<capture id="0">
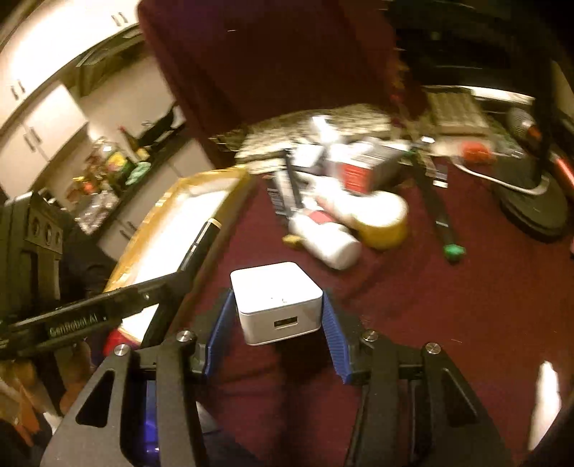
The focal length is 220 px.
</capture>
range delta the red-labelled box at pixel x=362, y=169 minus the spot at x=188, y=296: -57 mm
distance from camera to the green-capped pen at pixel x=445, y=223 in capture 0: 149 mm
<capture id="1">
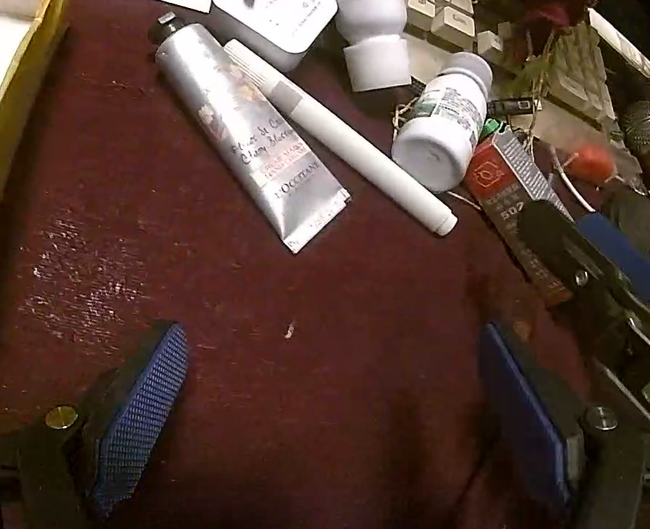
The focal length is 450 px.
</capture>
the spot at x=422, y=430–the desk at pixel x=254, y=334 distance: 82 mm
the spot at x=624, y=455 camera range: 66 mm
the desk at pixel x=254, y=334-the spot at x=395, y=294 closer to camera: the desk at pixel x=254, y=334
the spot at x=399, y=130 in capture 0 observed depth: 241 mm
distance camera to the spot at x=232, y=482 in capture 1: 145 mm
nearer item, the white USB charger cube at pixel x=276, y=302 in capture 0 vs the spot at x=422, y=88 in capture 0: the white USB charger cube at pixel x=276, y=302 in capture 0
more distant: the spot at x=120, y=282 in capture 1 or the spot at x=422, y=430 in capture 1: the spot at x=422, y=430 in capture 1
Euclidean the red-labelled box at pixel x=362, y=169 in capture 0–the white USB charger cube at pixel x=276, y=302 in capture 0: 143 mm
